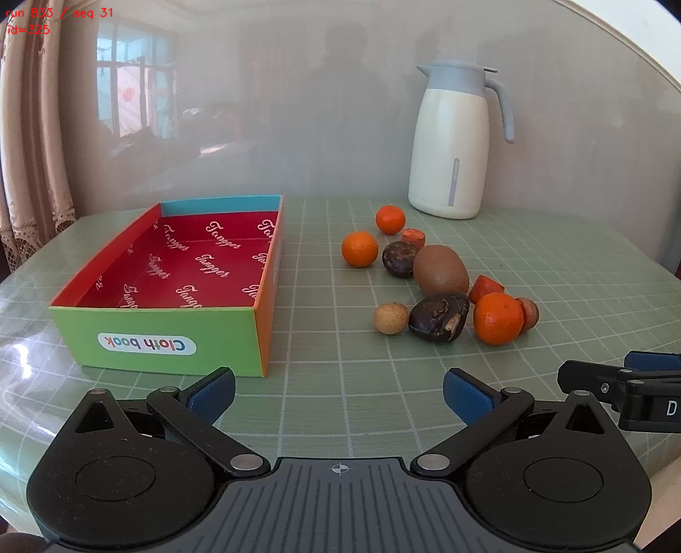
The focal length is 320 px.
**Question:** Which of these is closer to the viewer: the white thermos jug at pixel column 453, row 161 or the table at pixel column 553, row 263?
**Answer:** the table

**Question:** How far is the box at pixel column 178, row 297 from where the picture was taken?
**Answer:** about 10.8 in

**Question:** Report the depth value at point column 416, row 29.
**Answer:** about 16.5 in

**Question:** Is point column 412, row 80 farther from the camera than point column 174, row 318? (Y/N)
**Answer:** Y

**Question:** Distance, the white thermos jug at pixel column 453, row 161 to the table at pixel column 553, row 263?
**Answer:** about 8.4 in

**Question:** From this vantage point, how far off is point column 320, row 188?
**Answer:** about 22.9 in

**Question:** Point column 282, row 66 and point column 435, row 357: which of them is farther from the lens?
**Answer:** point column 282, row 66

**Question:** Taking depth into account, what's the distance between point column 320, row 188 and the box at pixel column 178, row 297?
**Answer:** about 15.2 in

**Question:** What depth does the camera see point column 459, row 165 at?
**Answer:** about 17.2 in

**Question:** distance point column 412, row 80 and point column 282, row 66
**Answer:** about 9.3 in

